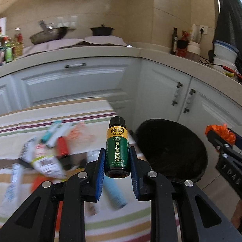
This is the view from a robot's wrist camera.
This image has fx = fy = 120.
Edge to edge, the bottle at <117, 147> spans 2.2 cm.
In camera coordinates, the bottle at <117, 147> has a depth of 11.2 cm.
